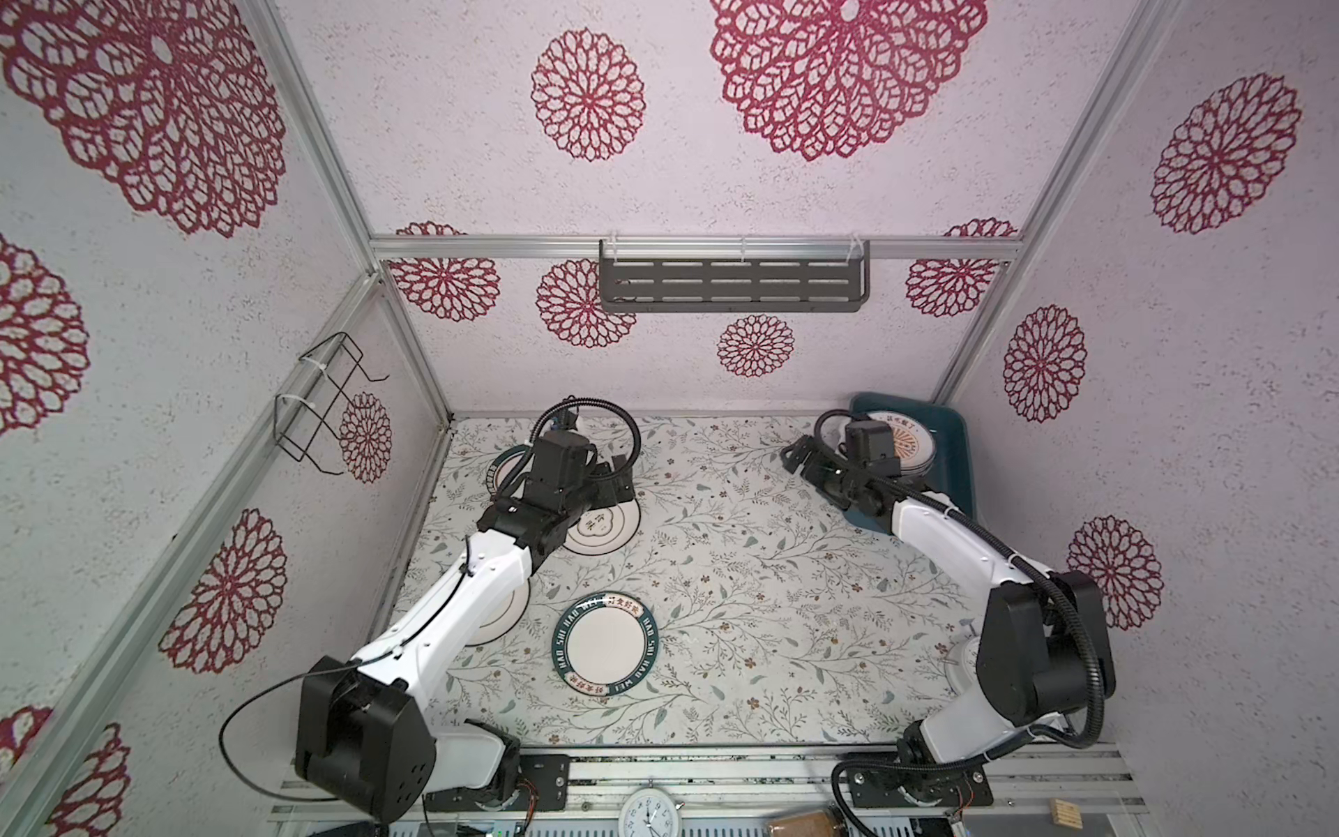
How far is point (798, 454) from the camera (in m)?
0.836
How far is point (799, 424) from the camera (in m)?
1.237
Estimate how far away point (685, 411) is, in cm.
128.8
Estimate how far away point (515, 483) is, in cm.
62.7
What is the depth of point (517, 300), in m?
1.055
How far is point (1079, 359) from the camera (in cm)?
85.7
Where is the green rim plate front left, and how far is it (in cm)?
(604, 628), 90.7 cm
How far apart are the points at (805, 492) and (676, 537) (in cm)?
29.7
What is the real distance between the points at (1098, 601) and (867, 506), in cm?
25.7
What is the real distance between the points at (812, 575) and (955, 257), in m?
0.668
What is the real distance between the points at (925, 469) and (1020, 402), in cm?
21.1
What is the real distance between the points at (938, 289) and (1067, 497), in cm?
46.2
